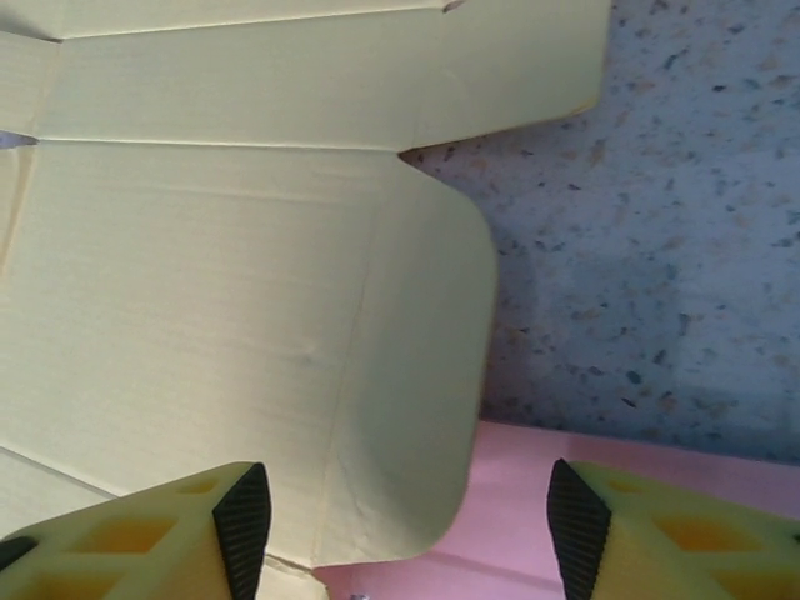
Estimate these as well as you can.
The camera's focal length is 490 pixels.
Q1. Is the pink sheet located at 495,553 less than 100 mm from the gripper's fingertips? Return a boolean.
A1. True

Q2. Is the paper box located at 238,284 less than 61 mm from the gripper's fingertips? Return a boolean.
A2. False

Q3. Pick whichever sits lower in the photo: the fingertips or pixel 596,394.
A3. The fingertips

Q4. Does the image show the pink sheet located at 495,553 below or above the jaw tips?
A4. Below

